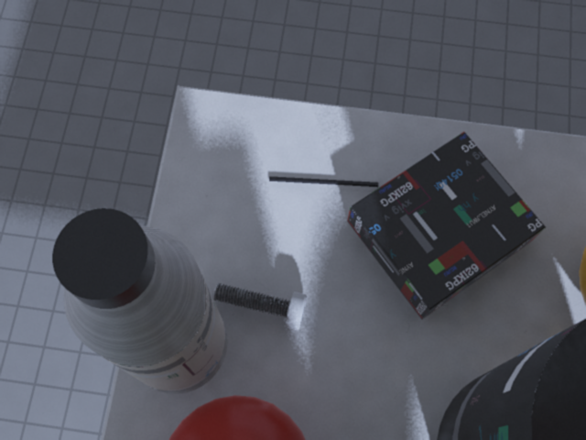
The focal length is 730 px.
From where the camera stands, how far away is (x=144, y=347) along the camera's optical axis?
263 mm

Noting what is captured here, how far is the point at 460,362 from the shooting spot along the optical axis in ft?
1.243

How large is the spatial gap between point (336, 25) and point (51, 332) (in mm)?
692

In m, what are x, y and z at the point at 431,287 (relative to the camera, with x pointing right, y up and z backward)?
(0.070, -0.034, -0.367)

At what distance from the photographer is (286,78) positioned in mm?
1237

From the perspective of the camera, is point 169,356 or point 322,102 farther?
point 322,102

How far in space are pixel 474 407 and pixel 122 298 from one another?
156mm

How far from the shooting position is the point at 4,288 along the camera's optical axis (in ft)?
3.664

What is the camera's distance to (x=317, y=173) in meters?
0.414

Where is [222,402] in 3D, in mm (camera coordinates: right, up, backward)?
(-32, -82, -326)

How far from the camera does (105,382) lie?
107.0cm

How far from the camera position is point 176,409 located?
0.371 meters

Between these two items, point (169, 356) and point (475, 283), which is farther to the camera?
point (475, 283)

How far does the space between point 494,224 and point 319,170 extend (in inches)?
4.00

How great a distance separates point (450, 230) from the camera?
1.237 feet

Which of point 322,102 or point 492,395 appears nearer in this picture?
point 492,395

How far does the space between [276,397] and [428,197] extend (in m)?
0.130

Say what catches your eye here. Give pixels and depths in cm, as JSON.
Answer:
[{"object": "bottle", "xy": [139, 301], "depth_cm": 24.4}]
